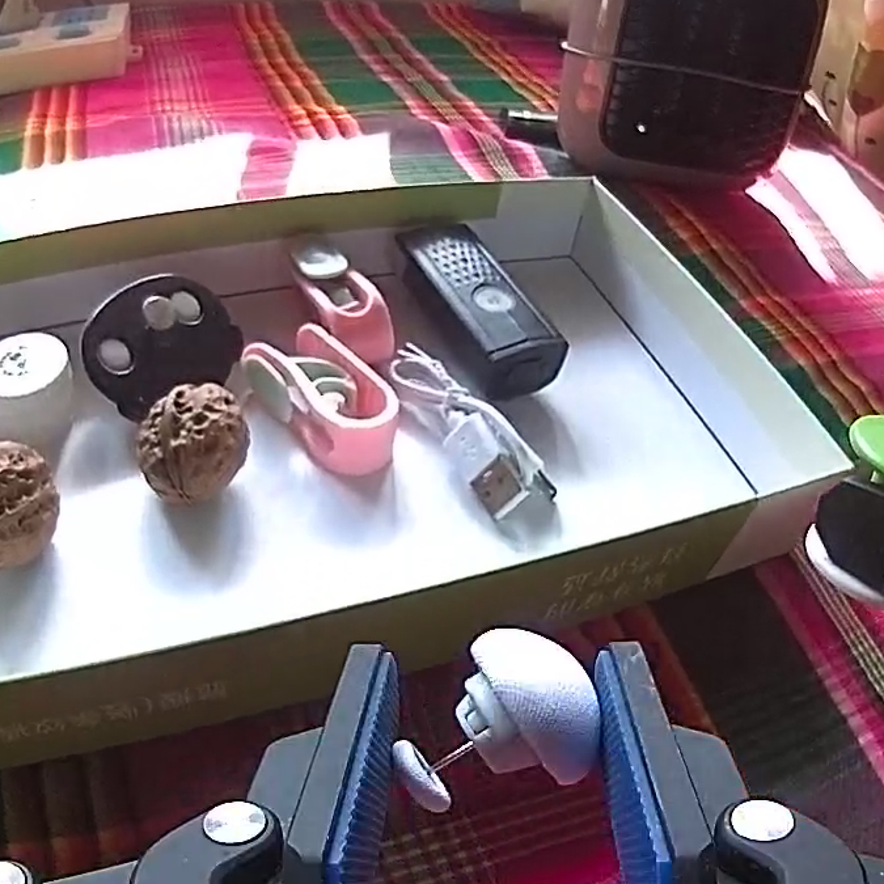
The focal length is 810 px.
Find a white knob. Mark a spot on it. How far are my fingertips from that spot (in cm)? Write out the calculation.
Where the fingertips would meet: at (492, 672), depth ≈ 13.1 cm
White knob: at (538, 711), depth ≈ 10.7 cm
Forward = object depth − fingertip depth = 10.7 − 13.1 = -2.4 cm
Right of the fingertips ≈ 0.6 cm
Down from the fingertips ≈ -0.1 cm
Distance = √(forward² + right² + down²) = √((-2.4)² + 0.6² + (-0.1)²) = 2.5 cm
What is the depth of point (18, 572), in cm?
17.0
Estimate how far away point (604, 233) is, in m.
0.279
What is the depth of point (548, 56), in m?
0.487
